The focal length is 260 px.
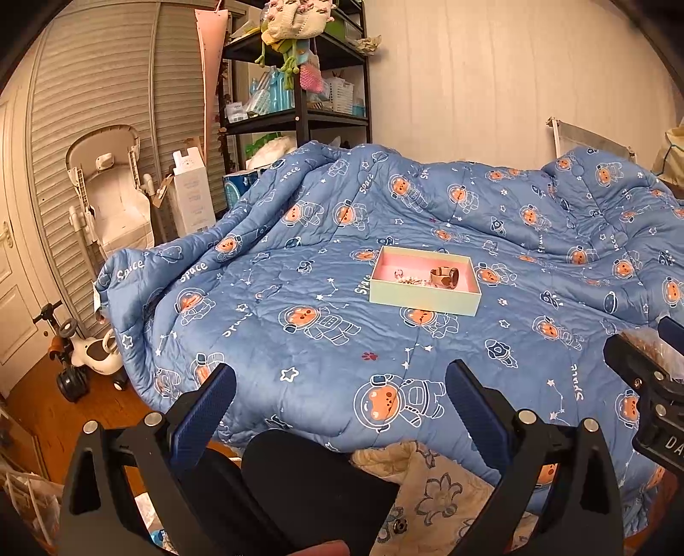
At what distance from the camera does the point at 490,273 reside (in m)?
0.53

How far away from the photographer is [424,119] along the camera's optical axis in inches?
50.90

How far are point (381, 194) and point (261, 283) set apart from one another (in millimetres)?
439

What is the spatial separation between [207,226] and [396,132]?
50.02 inches

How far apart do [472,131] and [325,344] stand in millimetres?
1515

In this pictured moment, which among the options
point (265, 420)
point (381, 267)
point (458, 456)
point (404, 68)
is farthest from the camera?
point (404, 68)

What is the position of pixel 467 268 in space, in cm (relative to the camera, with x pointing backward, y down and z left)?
(-51.8, -4.2, -27.2)

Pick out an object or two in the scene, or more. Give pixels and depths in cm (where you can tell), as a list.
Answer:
- white baby chair (110, 193)
- ride-on toy (85, 355)
- rose-gold watch (445, 277): 49.0 cm

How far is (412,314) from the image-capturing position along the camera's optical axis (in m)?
0.44

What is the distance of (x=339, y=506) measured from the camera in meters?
0.20

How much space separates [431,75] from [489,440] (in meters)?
1.75

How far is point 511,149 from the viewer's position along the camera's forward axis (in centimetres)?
113.2

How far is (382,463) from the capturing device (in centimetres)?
23.6

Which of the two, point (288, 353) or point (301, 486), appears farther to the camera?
point (288, 353)

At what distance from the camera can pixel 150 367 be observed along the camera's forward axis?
0.40 meters

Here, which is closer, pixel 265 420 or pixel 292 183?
pixel 265 420

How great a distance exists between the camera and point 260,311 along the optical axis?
0.45 meters

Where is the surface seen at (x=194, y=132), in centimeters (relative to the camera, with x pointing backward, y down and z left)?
(-141.8, -111.7, 105.3)
